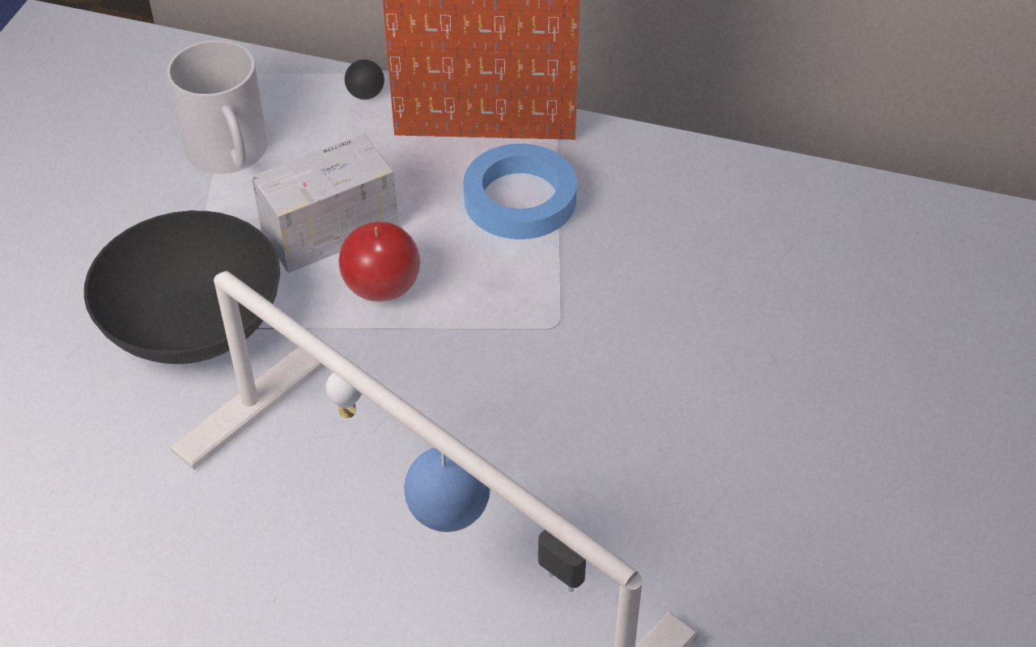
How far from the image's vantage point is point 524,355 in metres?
1.402

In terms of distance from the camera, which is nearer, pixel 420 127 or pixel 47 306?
pixel 47 306

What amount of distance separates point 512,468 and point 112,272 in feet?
1.395

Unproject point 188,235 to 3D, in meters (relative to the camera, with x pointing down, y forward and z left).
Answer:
(-0.084, 1.452, 0.316)

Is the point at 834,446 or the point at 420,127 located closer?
the point at 834,446

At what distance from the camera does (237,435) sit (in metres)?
1.339

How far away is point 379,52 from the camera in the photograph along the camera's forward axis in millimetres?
2024

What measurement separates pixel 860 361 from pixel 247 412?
22.04 inches

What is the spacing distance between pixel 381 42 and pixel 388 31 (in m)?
0.526

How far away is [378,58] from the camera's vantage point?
2.033m

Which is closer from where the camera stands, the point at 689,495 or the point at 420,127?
the point at 689,495

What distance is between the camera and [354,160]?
4.783 ft

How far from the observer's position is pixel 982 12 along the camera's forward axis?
1.705 metres

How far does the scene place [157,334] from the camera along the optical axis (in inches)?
55.60

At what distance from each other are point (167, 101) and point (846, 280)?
744mm

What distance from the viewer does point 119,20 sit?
173.0 cm

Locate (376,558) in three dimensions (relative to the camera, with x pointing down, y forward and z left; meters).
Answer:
(0.195, 1.258, 0.117)
